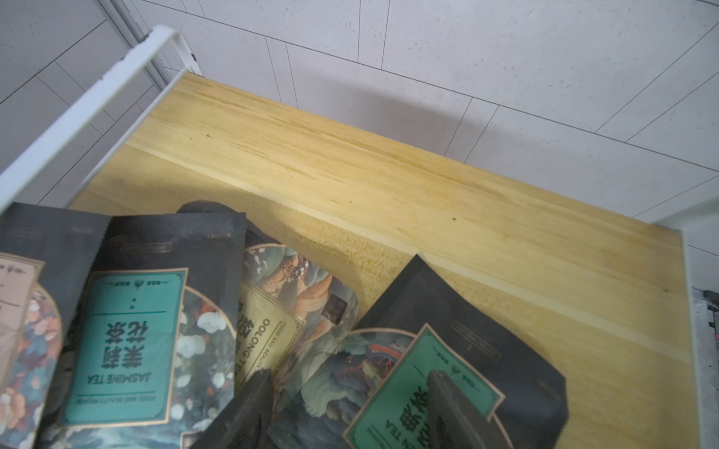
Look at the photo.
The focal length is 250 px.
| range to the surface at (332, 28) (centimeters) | 34.7 |
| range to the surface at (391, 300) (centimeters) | 10.8 |
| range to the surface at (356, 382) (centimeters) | 9.1 |
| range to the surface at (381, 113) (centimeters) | 42.9 |
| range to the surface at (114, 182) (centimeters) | 13.3 |
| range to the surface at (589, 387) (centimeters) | 9.9 |
